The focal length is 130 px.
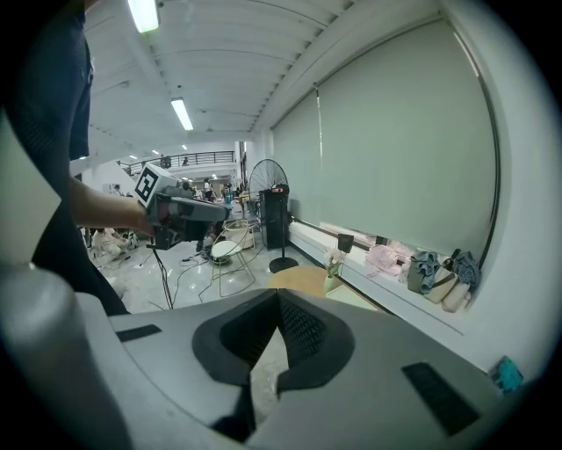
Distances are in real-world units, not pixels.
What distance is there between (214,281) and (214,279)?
0.137 feet

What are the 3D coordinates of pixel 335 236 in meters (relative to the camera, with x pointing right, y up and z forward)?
(0.796, -0.198, 1.786)

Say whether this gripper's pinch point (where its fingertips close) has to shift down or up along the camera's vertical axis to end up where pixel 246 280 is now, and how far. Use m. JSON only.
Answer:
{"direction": "down", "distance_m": 0.700}

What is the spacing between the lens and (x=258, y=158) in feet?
12.212

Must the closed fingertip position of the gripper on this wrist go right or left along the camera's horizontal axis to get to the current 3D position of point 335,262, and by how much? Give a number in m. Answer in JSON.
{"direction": "right", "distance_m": 0.307}

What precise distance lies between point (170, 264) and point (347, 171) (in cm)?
306.9

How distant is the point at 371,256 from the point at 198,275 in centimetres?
219.4

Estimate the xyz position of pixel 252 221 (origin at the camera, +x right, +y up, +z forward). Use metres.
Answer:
(-0.532, 0.019, 2.557)

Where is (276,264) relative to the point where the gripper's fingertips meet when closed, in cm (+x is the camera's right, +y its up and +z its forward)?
(-4.5, -56.2, 181.7)

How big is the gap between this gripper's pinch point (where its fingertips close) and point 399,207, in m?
1.364

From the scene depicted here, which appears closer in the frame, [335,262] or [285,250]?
[335,262]

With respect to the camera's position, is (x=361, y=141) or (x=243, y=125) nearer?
(x=361, y=141)

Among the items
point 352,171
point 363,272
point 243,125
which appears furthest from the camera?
point 243,125

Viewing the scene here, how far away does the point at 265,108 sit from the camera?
2514mm

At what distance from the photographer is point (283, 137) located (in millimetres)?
2573

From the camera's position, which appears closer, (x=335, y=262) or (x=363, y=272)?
(x=335, y=262)

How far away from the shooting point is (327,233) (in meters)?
1.938

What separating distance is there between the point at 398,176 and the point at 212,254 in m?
1.991

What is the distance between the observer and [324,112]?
143.4 centimetres

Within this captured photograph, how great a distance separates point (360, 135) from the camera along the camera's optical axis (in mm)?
1109

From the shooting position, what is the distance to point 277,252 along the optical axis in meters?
2.368

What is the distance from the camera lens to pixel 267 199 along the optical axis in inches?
85.85

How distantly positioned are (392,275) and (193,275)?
2399 millimetres

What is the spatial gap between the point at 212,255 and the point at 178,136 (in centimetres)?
389.4

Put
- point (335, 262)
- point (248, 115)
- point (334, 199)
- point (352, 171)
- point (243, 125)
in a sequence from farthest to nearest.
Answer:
1. point (243, 125)
2. point (248, 115)
3. point (334, 199)
4. point (352, 171)
5. point (335, 262)

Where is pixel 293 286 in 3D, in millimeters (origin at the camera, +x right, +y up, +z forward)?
(97, -437, 861)

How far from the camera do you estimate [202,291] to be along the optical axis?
1384 mm
